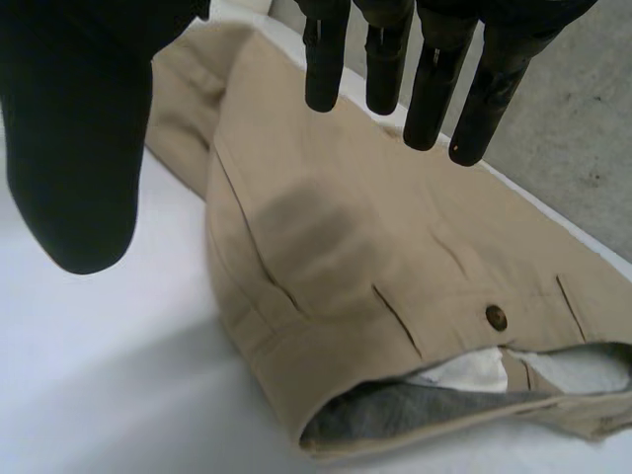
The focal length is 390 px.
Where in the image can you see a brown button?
(496, 316)

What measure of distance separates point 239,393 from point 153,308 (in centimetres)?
5.9

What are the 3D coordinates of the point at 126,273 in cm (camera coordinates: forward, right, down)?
(19.9, -9.5, 2.0)

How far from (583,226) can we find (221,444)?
68.2cm

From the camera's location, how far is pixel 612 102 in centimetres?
57.5

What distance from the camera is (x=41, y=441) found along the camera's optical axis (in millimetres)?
137

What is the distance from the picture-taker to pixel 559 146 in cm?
63.0

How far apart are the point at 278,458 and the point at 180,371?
0.185ft

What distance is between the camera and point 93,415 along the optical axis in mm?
148

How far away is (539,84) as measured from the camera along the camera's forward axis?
2.060 ft

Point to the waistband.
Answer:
(444, 327)

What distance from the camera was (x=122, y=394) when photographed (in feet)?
0.517

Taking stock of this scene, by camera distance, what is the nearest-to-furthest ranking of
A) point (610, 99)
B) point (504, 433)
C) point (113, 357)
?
1. point (113, 357)
2. point (504, 433)
3. point (610, 99)

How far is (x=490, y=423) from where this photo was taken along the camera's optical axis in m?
0.221

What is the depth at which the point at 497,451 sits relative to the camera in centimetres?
20.7

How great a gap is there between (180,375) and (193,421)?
0.068ft

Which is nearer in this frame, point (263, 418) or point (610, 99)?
point (263, 418)

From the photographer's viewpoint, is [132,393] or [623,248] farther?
[623,248]

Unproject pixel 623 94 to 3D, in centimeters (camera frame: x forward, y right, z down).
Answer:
(56.5, 45.6, -20.5)
